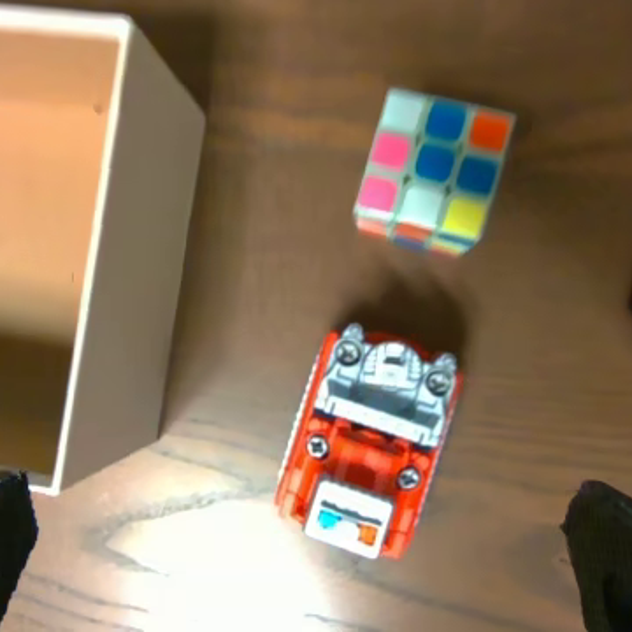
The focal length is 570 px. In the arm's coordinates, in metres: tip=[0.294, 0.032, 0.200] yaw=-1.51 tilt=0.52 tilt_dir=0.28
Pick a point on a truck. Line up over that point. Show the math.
Truck: at (373, 438)
Spot straight below the gripper: (337, 424)
Error right in the picture ≈ 0.015 m
Error up in the picture ≈ -0.006 m
Picture right, in the arm's axes = (cos(yaw), sin(yaw)) = (cos(-1.51), sin(-1.51)) = (0.061, -0.998)
Picture up, in the arm's axes = (-sin(yaw), cos(yaw)) = (0.998, 0.061)
Move = error right × picture right + error up × picture up = 0.015 × (0.061, -0.998) + (-0.006) × (0.998, 0.061) = (-0.005, -0.015) m
Goal = tip + move = (0.294, 0.032) + (-0.005, -0.015) = (0.289, 0.017) m
Distance to move = √((-0.005)² + (-0.015)²) = 0.016 m
Lined up to begin with (within 0.02 m)? 0.016 < 0.02, so yes
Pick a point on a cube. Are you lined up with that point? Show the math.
Cube: at (434, 171)
Spot straight below the gripper: (337, 424)
Error right in the picture ≈ 0.042 m
Error up in the picture ≈ 0.107 m
Picture right, in the arm's axes = (cos(yaw), sin(yaw)) = (cos(-1.51), sin(-1.51)) = (0.061, -0.998)
Picture up, in the arm's axes = (-sin(yaw), cos(yaw)) = (0.998, 0.061)
Move = error right × picture right + error up × picture up = 0.042 × (0.061, -0.998) + 0.107 × (0.998, 0.061) = (0.109, -0.035) m
Goal = tip + move = (0.294, 0.032) + (0.109, -0.035) = (0.403, -0.003) m
Distance to move = √(0.109² + (-0.035)²) = 0.114 m
Lined up (within 0.02 m)? 0.114 ≥ 0.02, so no
